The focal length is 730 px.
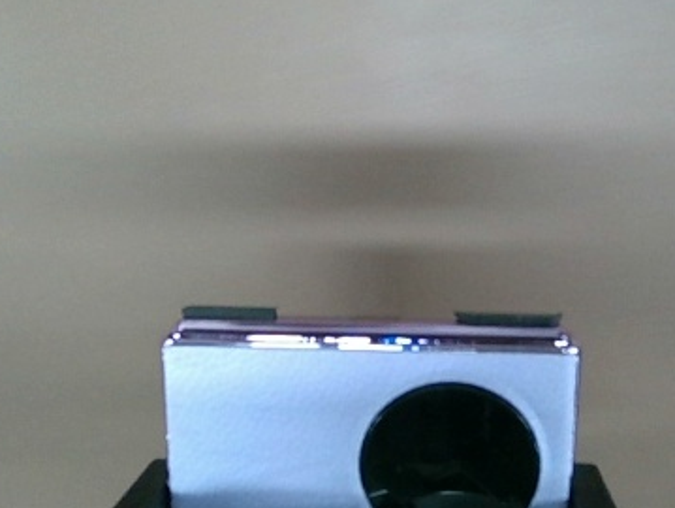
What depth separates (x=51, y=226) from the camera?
32.1 cm

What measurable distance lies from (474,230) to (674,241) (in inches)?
3.22

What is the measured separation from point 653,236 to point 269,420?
0.21 m

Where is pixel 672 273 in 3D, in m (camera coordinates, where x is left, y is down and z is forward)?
(-0.138, 0.008, 0.286)

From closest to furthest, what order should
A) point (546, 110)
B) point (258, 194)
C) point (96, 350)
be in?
point (546, 110), point (258, 194), point (96, 350)

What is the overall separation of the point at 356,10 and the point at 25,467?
248 mm

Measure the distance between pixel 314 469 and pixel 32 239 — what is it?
0.749 ft

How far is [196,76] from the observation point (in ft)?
0.98

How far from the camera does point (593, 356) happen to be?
29.8 centimetres

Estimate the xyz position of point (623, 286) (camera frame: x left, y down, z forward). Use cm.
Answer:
(-11.8, 1.4, 29.0)

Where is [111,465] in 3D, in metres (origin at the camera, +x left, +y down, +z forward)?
(0.099, 0.093, 0.340)

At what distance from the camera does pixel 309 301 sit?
12.25 inches

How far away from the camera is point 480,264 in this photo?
297 mm

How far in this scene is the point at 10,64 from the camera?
309mm

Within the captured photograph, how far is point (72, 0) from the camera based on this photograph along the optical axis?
300 mm

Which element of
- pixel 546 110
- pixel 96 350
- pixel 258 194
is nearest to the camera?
pixel 546 110

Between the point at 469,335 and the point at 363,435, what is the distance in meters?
0.03

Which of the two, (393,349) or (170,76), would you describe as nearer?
(393,349)

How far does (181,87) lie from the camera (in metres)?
0.30

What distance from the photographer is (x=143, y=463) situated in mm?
338

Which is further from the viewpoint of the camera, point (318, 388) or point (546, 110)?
point (546, 110)

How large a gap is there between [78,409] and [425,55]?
214mm

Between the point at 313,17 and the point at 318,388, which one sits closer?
the point at 318,388
